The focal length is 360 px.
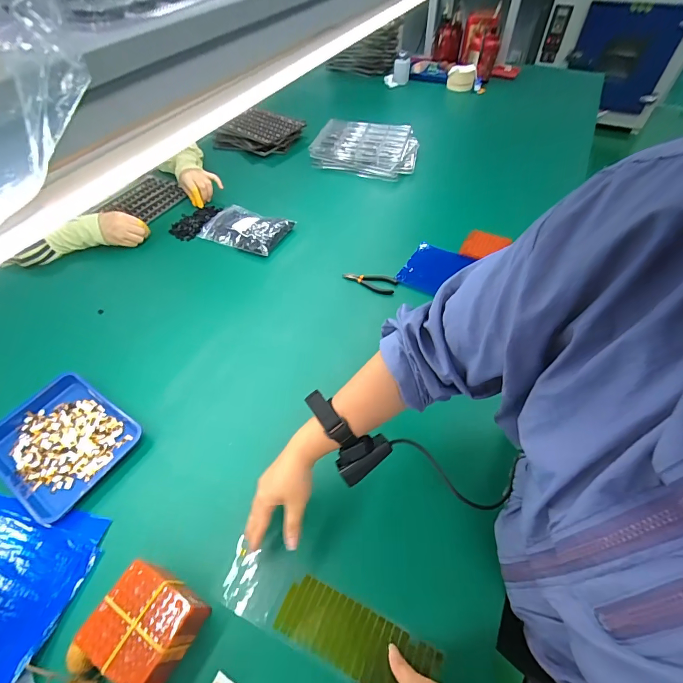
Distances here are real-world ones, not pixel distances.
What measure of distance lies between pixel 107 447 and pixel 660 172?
0.687 m

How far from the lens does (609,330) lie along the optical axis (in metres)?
0.211

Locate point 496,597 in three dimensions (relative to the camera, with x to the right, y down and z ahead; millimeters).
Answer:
(188, 311, 433)

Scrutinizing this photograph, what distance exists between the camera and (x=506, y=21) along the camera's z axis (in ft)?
4.431

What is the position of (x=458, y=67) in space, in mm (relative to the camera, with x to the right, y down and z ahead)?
(436, -1017, 1323)

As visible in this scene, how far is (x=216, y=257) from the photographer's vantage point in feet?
2.690

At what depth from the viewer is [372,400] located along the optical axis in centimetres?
41.3

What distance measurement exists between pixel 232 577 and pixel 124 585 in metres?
0.115

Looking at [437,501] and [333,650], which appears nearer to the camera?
[333,650]

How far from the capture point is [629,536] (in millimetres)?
207

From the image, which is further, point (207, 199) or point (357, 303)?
point (207, 199)

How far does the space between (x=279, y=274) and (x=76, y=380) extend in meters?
0.424

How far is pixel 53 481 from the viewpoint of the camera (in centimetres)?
52.0

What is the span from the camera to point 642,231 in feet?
0.580

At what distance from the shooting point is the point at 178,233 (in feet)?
2.811

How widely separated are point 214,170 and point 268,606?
0.963 meters

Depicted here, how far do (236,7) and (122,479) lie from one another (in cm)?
57.8

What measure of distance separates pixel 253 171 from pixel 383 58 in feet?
2.789

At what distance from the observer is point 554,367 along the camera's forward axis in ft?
0.804

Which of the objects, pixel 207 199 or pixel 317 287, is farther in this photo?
pixel 207 199

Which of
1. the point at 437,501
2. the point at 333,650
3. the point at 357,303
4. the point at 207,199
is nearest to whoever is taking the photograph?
the point at 333,650

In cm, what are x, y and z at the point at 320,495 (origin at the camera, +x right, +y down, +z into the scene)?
(-3.1, 22.3, 51.6)

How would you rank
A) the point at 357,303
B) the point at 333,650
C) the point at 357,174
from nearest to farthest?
the point at 333,650
the point at 357,303
the point at 357,174
